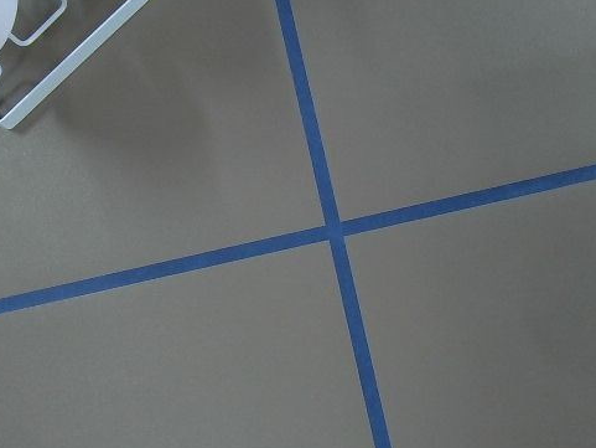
Prompt: distance from camera to pixel (362, 323)? Use a full sentence.
Response: Pixel (362, 323) sits 0.372 m from the camera.

Prompt: Is the camera more than 0.7 m away from pixel (157, 89)? True or false?
Response: False.

Prompt: What's the camera's distance to pixel (387, 420)? Use a full sentence.
Response: The estimated depth of pixel (387, 420) from the camera is 0.362 m.

Prompt: Let me know the depth of pixel (426, 119). Use a full sentence.
Response: In this image, the depth of pixel (426, 119) is roughly 0.387 m.

Prompt: How far does the camera sit from pixel (388, 338)? Use a full sentence.
Response: Looking through the camera, pixel (388, 338) is about 0.369 m away.

Prompt: Report the depth value at pixel (213, 114). Use a full sentence.
Response: Pixel (213, 114) lies at roughly 0.401 m from the camera.

Prompt: How far does the camera sit from pixel (213, 243)? Use a full sentence.
Response: The estimated depth of pixel (213, 243) from the camera is 0.389 m.

